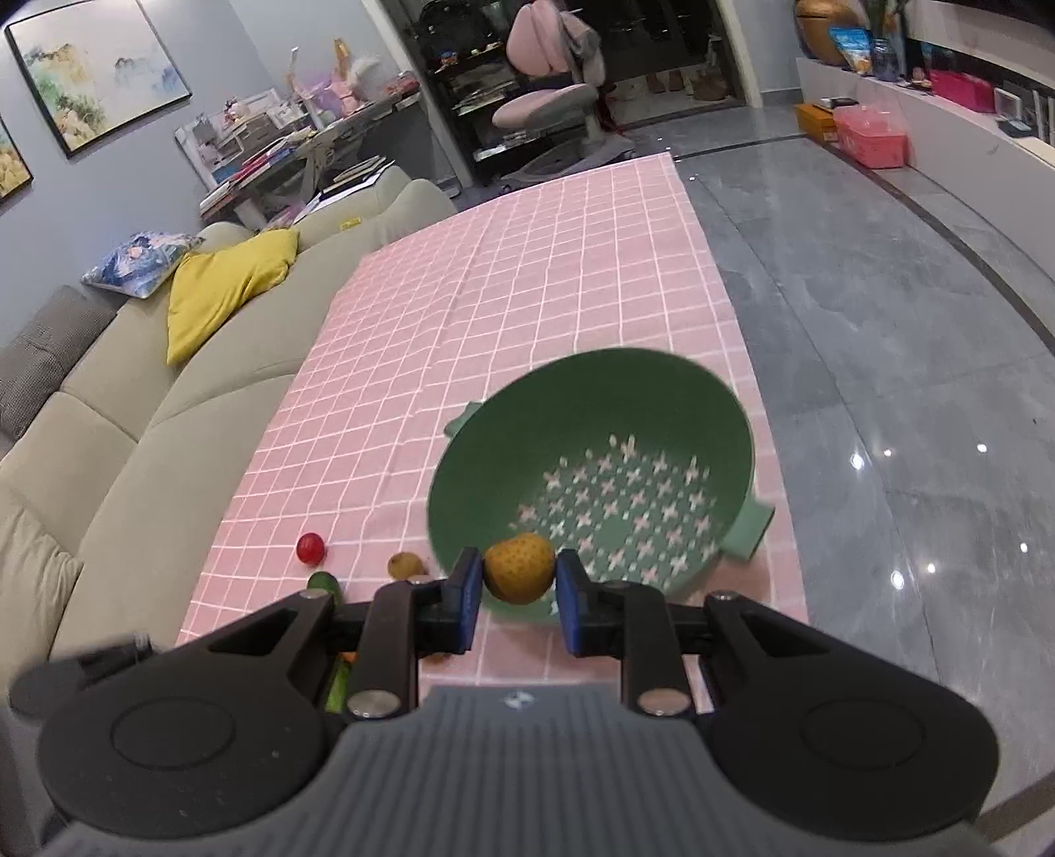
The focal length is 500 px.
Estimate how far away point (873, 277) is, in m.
0.939
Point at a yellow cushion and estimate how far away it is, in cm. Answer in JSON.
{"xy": [223, 283], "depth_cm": 118.9}
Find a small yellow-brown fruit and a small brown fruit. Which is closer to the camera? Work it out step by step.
Small yellow-brown fruit: pixel (518, 568), depth ≈ 13.1 cm
Small brown fruit: pixel (404, 563), depth ≈ 36.6 cm
Depths: 13.1 < 36.6
Closer to the camera: small yellow-brown fruit
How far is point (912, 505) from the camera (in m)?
0.604
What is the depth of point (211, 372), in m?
0.968
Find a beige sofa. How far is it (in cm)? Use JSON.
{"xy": [119, 421], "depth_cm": 100.5}
